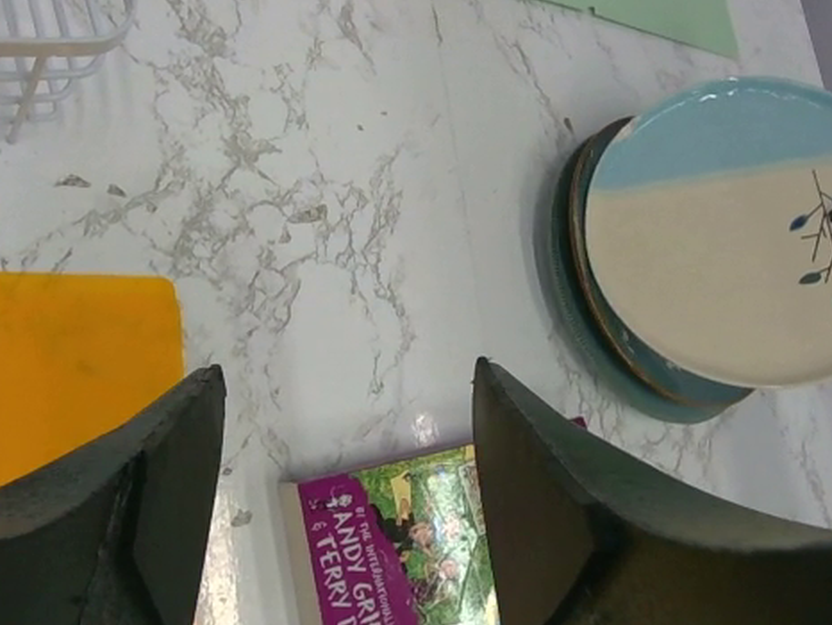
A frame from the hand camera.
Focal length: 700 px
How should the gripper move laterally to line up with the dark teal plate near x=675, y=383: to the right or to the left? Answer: Right.
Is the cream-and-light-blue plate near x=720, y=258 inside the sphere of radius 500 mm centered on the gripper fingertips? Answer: Yes.
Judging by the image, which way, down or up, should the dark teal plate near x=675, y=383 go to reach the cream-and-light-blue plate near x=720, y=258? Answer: Up.
